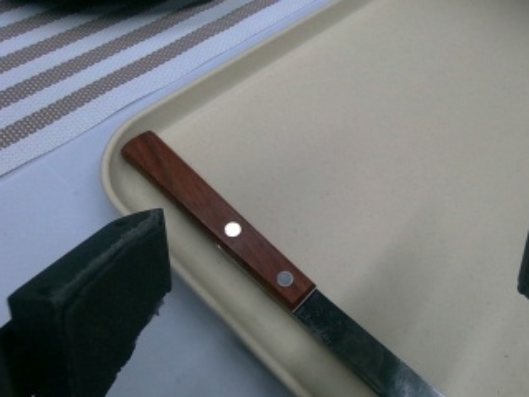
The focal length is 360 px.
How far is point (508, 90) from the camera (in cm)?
21.5
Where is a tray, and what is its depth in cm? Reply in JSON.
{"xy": [420, 119], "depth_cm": 19.3}
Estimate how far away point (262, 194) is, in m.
0.158
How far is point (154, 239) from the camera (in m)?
0.080
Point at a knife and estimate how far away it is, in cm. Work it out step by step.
Location: (377, 366)
Edge pixels: (266, 288), (290, 263)
Size in the image = sqrt((290 - 266)**2 + (288 - 263)**2) = 35 px
Real size ~ 1.3 cm
Distance = focal length * real size / size in the image = 360 * 1.3 / 35 = 13.4 cm
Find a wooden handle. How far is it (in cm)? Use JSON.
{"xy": [147, 153], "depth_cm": 15.0}
